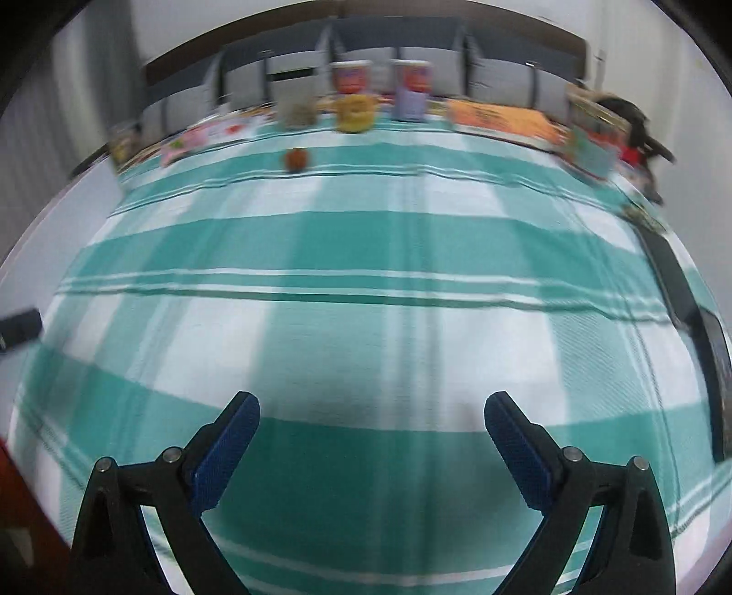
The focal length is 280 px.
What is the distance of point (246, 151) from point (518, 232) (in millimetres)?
408

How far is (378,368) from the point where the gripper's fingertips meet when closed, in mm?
20

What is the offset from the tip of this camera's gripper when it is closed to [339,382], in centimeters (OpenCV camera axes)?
(-1.7, -0.1, 1.4)

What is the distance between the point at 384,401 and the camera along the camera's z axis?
136 mm

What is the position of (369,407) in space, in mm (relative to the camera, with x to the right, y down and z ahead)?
(0, 46, 135)

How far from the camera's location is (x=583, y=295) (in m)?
0.169

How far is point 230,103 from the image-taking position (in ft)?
3.037

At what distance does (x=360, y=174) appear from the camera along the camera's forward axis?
10.94 inches

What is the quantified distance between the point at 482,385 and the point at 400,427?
0.049m

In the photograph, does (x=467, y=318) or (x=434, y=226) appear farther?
(x=434, y=226)

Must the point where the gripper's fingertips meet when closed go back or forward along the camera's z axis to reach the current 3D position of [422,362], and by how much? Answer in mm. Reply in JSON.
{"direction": "forward", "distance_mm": 19}

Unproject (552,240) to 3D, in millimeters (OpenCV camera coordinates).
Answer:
(162, -66, 206)

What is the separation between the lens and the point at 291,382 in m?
0.144

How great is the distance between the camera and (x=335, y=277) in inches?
7.38

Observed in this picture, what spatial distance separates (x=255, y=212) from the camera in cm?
24.5

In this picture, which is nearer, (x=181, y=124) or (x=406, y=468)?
(x=406, y=468)

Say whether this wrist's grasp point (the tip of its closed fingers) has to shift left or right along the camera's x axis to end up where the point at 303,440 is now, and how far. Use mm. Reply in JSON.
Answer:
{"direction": "left", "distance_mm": 34}

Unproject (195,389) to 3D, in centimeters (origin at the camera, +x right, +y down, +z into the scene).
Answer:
(-10.4, 4.4, 14.0)

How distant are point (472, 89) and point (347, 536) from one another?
1.439 metres

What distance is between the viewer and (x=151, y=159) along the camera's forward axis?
1.559 feet

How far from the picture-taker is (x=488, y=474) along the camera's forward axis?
110 mm

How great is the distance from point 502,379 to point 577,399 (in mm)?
52

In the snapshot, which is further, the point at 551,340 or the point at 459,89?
the point at 459,89

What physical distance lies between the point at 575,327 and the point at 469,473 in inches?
4.76

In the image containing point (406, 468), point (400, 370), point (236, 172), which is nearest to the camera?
point (406, 468)

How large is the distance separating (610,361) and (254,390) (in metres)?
0.225

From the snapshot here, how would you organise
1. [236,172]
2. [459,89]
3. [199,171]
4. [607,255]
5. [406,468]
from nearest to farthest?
[406,468], [607,255], [236,172], [199,171], [459,89]
